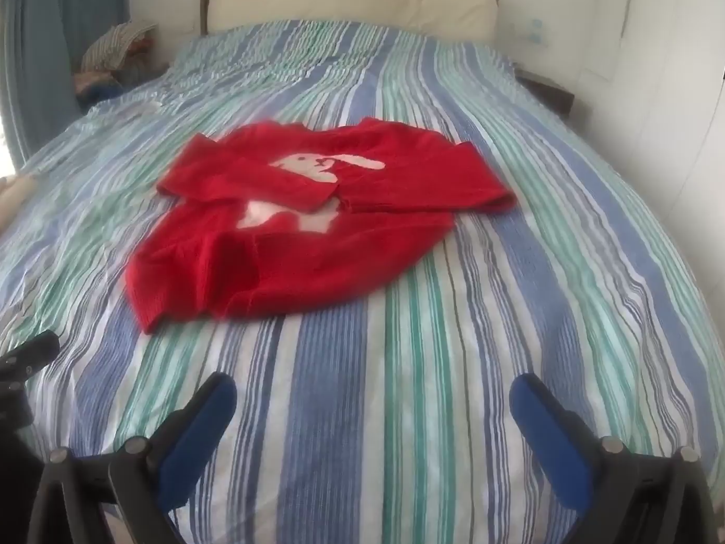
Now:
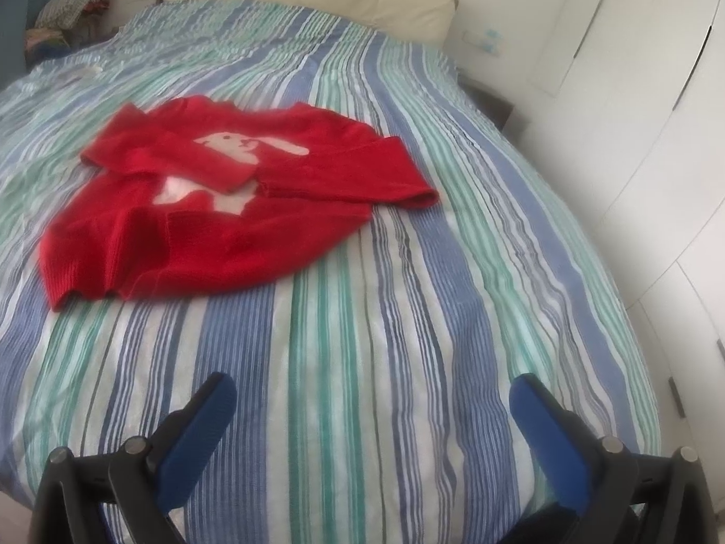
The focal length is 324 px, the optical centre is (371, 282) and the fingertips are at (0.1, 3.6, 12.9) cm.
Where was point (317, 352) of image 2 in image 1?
[411, 360]
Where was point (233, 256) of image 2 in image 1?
[322, 273]
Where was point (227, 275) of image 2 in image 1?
[317, 291]
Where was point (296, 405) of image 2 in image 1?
[391, 412]
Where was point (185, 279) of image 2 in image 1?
[277, 297]
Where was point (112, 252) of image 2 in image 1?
[201, 276]
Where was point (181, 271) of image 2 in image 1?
[273, 290]
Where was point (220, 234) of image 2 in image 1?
[307, 252]
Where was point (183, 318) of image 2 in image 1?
[279, 335]
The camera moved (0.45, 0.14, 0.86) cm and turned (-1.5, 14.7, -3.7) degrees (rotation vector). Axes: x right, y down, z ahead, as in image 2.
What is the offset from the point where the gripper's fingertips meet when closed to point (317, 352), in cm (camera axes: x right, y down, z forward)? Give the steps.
Match in image 1: (411, 360)
Lens distortion: small
With the camera's turn undone = (411, 360) rotated by (1.5, -14.7, 3.7) degrees = (323, 351)
Shift in x = 323 - 317 = 6 px, too small to triangulate
Depth by eye ~ 23.6 cm
Right of the camera = (x - centre x) * depth / focal length = (317 - 371) * 23.6 / 324 = -3.9 cm
Down from the camera = (y - centre y) * depth / focal length = (352 - 282) * 23.6 / 324 = 5.1 cm
From the fingertips = (right, down, depth) - fingertips = (-3.9, 5.1, 23.6) - (0.1, 3.6, 12.9) = (-4.0, 1.5, 10.7) cm
Would the fingertips close on that exact spot? no
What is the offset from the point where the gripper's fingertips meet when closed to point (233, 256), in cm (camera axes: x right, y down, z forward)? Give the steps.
Match in image 1: (322, 273)
Lens distortion: small
With the camera's turn undone = (322, 273) rotated by (1.5, -14.7, 3.7) degrees = (232, 257)
Shift in x = 232 - 233 = -1 px, too small to triangulate
Depth by eye ~ 24.9 cm
Right of the camera ~ -11.3 cm
Down from the camera ~ -2.1 cm
From the fingertips = (right, down, depth) - fingertips = (-11.3, -2.1, 24.9) - (0.1, 3.6, 12.9) = (-11.4, -5.7, 12.0) cm
Would the fingertips close on that exact spot? no
